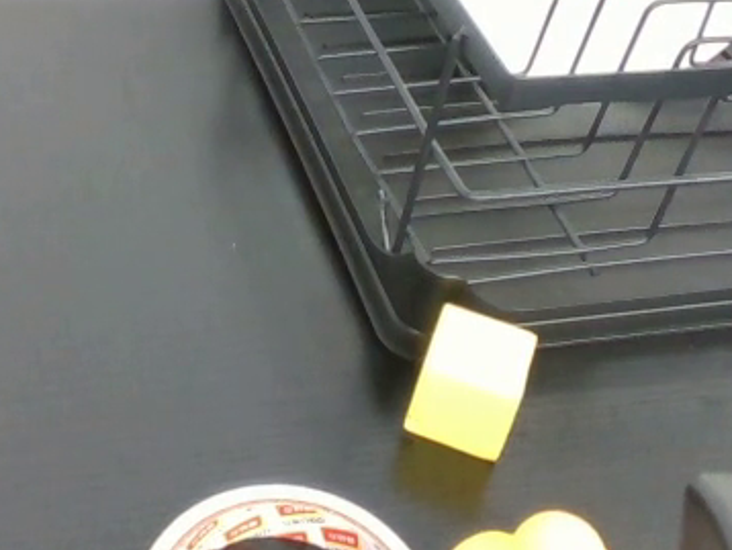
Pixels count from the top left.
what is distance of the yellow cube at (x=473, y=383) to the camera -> 44.4 cm.
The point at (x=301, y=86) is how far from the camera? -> 59.2 cm.
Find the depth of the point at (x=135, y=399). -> 45.4 cm.
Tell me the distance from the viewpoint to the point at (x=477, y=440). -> 45.8 cm.
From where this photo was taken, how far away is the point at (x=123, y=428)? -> 44.3 cm.
